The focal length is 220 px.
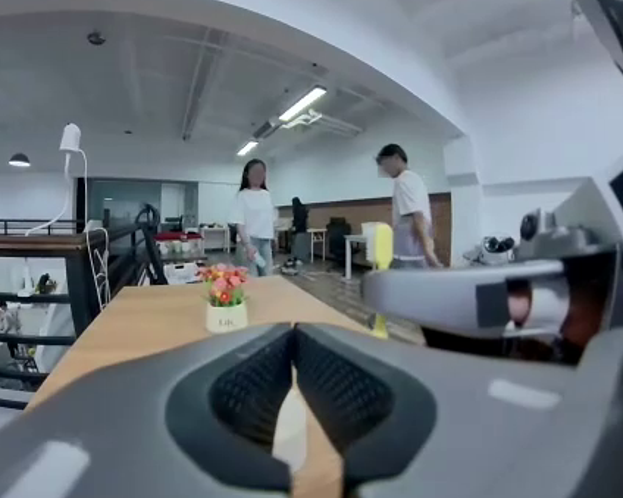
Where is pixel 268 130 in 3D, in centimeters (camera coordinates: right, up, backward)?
(-76.4, 215.6, -356.7)

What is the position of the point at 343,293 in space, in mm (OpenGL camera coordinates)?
(428, -599, -3009)

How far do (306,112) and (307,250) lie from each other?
261.7cm

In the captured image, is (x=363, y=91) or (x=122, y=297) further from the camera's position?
(x=363, y=91)

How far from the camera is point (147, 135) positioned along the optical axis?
3.77 metres

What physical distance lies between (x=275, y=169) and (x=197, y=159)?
2.24 metres

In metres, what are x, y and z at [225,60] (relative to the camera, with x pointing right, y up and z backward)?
(-1.133, 2.541, -2.191)

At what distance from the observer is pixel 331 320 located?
68.9cm

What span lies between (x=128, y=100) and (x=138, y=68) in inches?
43.02

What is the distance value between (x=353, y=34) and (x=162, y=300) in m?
1.89

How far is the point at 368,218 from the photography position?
3.95 m

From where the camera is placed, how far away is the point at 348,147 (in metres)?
4.01

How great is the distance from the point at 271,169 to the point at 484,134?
16.763 ft

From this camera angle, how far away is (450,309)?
9.6 cm

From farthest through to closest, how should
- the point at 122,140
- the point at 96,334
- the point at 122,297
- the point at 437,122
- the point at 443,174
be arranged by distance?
1. the point at 122,140
2. the point at 443,174
3. the point at 437,122
4. the point at 122,297
5. the point at 96,334

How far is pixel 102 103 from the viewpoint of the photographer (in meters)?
2.49

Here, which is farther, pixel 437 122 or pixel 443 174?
pixel 443 174

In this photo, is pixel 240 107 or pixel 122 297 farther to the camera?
pixel 240 107

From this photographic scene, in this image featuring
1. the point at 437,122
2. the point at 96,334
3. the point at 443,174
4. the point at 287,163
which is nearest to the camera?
the point at 96,334

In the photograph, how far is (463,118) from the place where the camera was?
7.260 ft

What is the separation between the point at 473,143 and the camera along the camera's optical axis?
229.1 cm

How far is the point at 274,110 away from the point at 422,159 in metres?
2.93

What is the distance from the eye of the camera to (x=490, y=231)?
2443 mm
